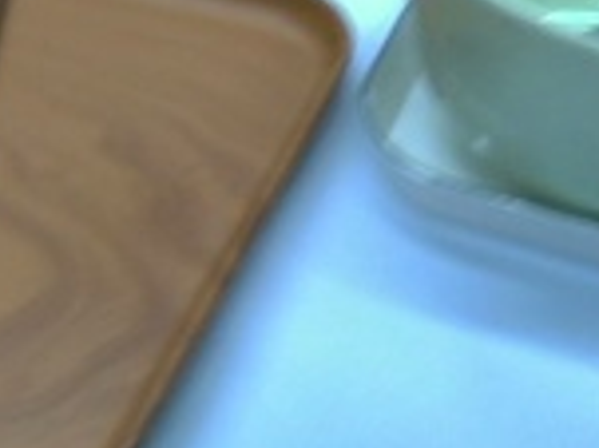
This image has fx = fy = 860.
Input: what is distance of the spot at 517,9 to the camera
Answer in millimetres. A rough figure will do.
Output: ~160 mm
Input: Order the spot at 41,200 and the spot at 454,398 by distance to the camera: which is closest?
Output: The spot at 454,398
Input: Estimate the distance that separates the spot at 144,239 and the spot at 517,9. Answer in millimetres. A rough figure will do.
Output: ~96 mm
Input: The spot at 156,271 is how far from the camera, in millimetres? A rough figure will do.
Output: ~195 mm
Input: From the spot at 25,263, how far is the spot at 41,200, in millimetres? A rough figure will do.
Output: ~21 mm
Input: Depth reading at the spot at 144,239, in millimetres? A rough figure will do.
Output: ~201 mm
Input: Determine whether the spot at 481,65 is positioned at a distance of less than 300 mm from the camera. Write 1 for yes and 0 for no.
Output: 1
